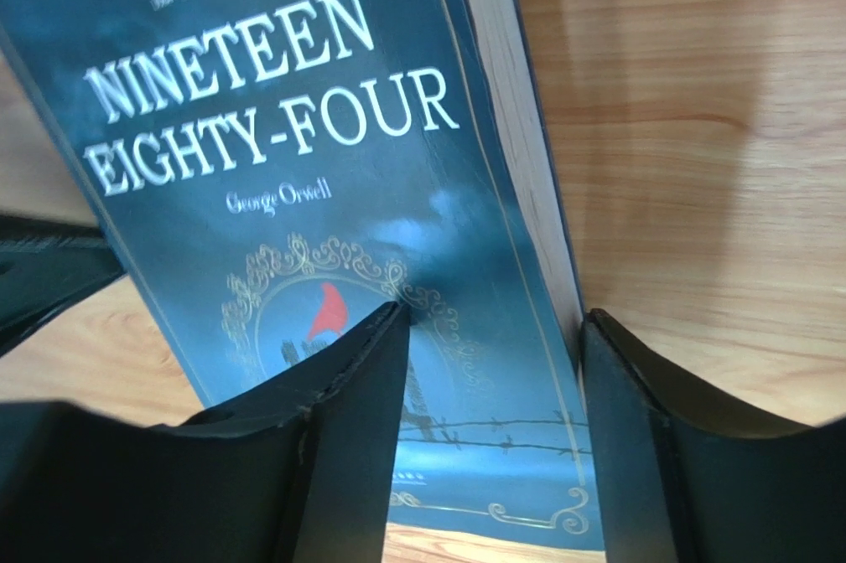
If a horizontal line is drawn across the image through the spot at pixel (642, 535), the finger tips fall above it.
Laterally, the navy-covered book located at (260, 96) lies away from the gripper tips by 2.2 inches to the left.
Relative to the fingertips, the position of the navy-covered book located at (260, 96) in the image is higher.
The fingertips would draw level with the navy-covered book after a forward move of 1.2 inches.
